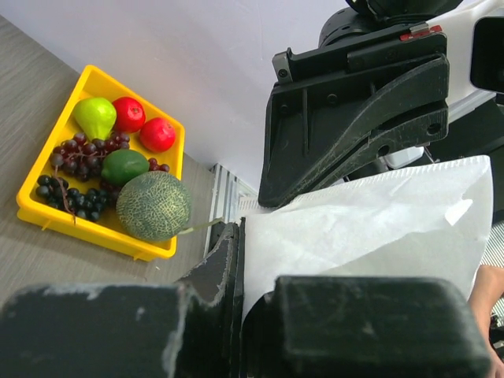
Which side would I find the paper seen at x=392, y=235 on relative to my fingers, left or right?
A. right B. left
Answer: A. right
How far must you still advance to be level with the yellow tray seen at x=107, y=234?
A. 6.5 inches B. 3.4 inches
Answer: A. 6.5 inches
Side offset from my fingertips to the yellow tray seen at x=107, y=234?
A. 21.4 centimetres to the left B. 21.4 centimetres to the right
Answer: A. 21.4 centimetres to the left
